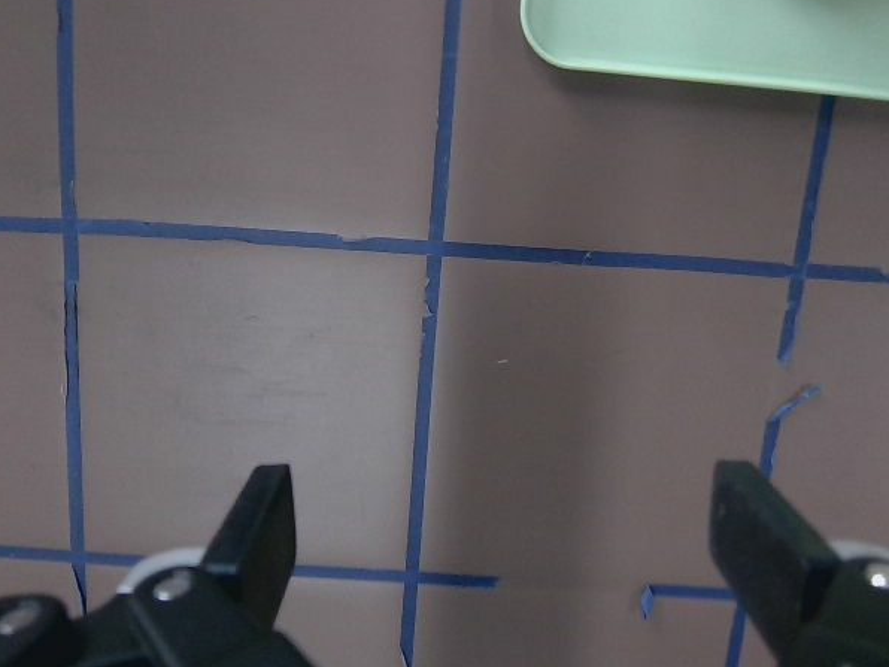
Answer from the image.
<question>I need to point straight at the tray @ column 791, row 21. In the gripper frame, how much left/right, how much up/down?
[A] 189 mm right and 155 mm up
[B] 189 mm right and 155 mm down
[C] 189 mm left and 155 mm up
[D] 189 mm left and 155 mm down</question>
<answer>[A] 189 mm right and 155 mm up</answer>
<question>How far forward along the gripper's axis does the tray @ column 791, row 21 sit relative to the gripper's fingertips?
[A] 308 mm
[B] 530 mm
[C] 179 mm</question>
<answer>[A] 308 mm</answer>
